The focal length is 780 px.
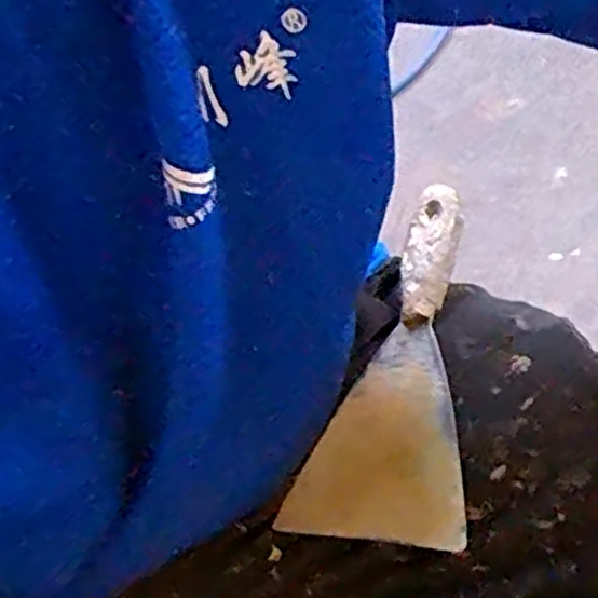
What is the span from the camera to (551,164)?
968mm

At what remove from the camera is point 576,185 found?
37.15 inches

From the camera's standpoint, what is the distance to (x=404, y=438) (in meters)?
0.390

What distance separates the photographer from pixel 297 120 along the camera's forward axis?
10.12 inches

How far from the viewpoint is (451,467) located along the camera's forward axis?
0.369 m

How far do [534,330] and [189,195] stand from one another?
0.234m

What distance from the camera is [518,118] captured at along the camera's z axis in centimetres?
101.6

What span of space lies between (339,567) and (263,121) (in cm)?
25.7

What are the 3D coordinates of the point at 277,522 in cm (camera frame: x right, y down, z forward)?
(-0.9, 11.8, 41.3)

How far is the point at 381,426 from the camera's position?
0.401m

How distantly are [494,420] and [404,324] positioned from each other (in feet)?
0.283

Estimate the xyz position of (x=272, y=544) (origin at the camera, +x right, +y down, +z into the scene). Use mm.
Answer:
(-12, 132, 422)

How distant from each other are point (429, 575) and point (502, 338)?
0.129 metres

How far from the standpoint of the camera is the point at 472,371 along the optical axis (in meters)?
0.395

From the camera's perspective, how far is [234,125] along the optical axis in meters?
0.252

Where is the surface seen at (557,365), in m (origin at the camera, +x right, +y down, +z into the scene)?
(0.130, 0.033, 0.373)
